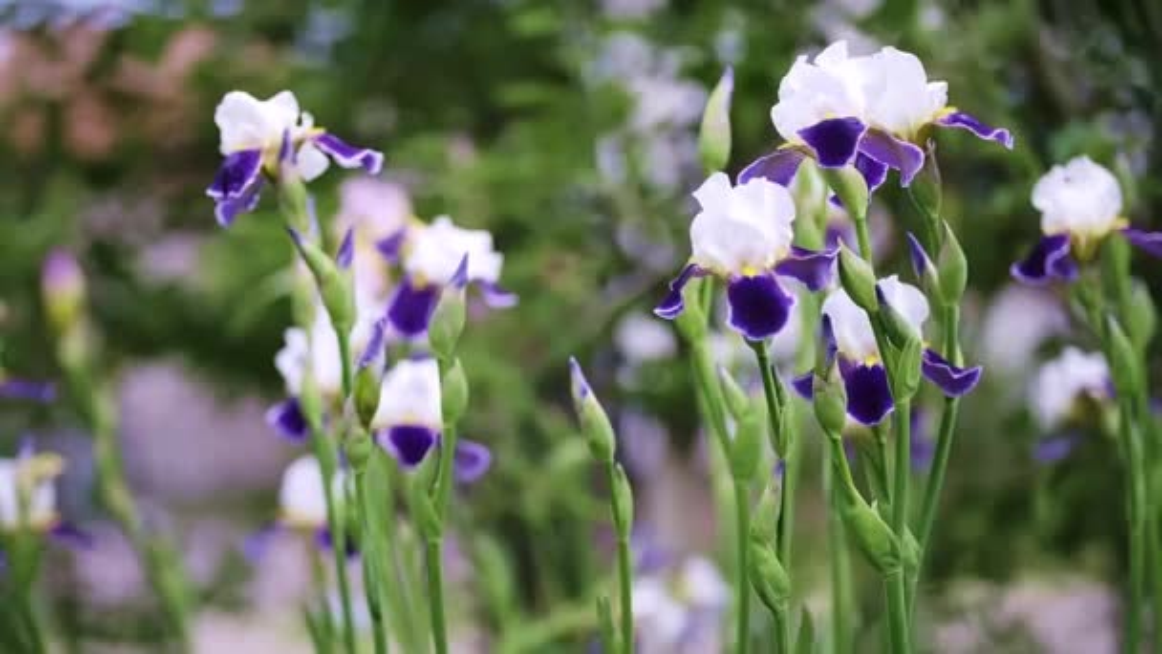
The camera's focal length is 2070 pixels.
estimated width of the green sheath on bud near 717,125:
1.4 cm.
the upright white standard petal near 740,224 compared to the white petal near 1078,199, nearer:
The upright white standard petal.
the white petal near 1078,199 physical width:
4.7 cm.
width (the upright white standard petal near 740,224):
5.1 cm.
the green sheath on bud near 717,125 major axis length:
5.3 cm.
camera range to the green sheath on bud near 717,125:
107.6 cm.
range to the white and purple iris near 860,115:
95.0 cm.
